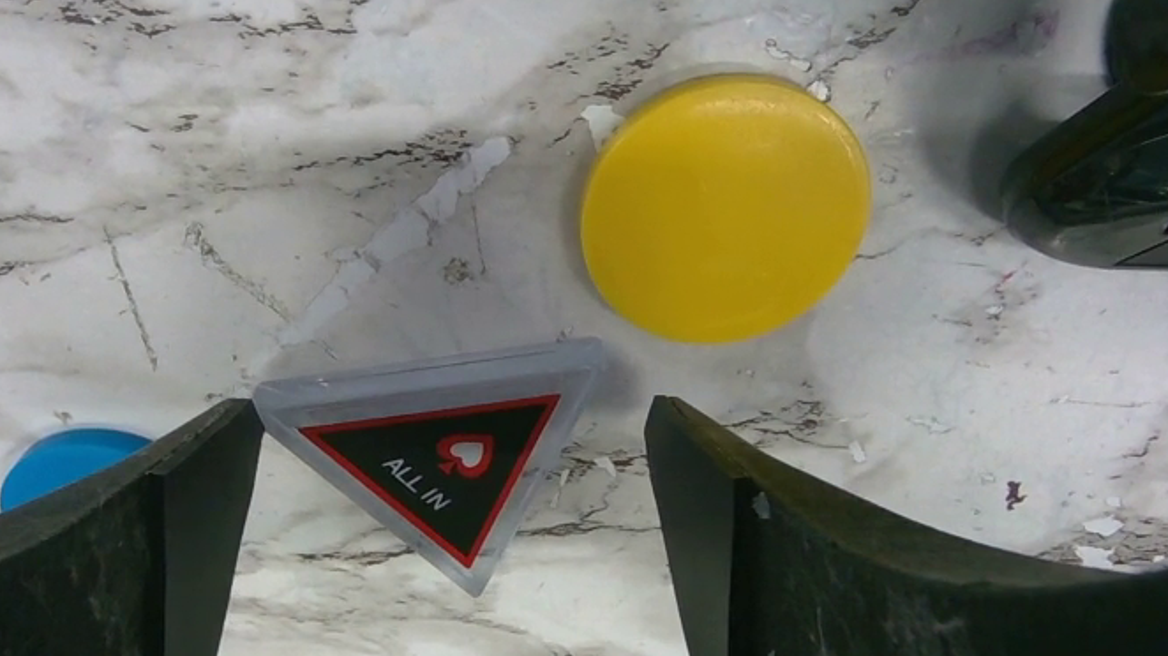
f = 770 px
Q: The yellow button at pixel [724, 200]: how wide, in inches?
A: 2
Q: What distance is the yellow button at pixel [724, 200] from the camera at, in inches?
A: 5
